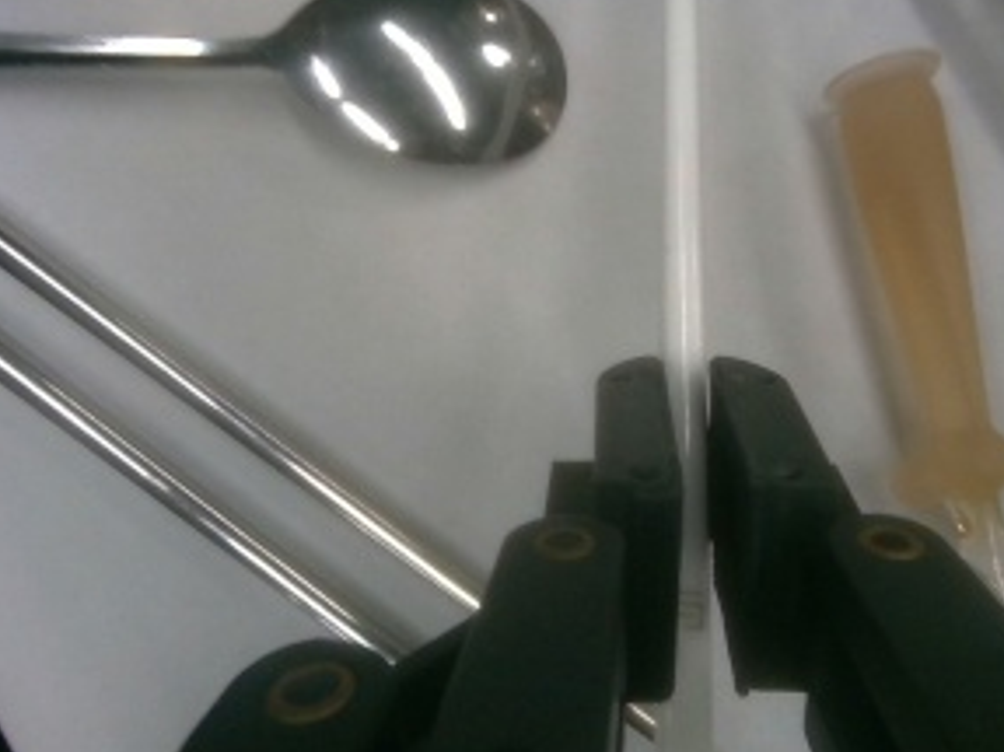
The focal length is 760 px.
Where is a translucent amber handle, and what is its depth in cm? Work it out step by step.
Pixel: (960, 463)
Edge pixels: (860, 66), (979, 502)
Size in the image = √((979 − 860)² + (502 − 66)²) = 452 px
Actual size ≈ 8.2 cm
Distance = focal length × actual size ÷ size in the image = 760 × 8.2 ÷ 452 = 13.8 cm
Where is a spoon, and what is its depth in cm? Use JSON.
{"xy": [414, 50], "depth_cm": 14.0}
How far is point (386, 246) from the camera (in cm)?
14.6
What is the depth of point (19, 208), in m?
0.145
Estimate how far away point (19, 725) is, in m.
0.140
